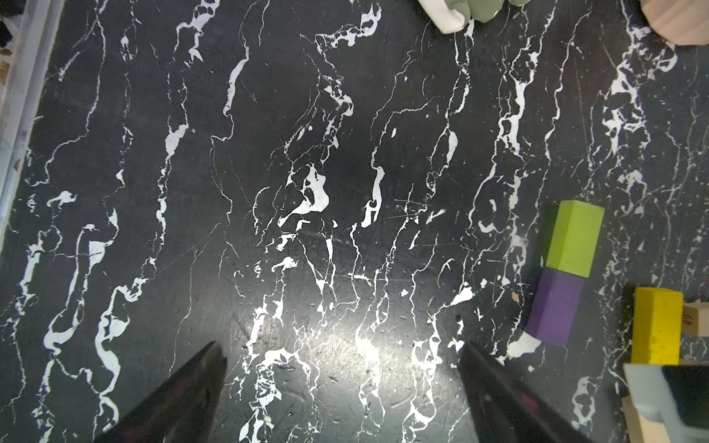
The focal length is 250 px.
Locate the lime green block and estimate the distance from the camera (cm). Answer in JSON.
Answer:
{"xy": [574, 243], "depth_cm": 21.8}

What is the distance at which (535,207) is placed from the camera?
231 millimetres

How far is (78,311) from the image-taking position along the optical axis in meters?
0.208

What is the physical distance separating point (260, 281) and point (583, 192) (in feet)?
1.014

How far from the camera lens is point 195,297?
0.214 meters

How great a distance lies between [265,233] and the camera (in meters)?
0.217

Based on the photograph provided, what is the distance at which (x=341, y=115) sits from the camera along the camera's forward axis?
219 millimetres

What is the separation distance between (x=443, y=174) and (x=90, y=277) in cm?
31.6

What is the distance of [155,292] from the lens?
212 millimetres

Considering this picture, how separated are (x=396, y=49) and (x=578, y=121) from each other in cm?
18.2

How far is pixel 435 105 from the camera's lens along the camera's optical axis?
0.735 feet

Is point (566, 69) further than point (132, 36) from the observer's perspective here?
Yes

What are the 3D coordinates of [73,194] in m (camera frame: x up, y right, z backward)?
(0.018, -0.229, -0.206)

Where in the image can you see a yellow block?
(656, 326)

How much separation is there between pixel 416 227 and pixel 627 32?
0.266m

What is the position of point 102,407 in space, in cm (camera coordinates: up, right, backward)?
(-15.2, -20.9, -21.0)

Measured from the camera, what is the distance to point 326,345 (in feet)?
0.728
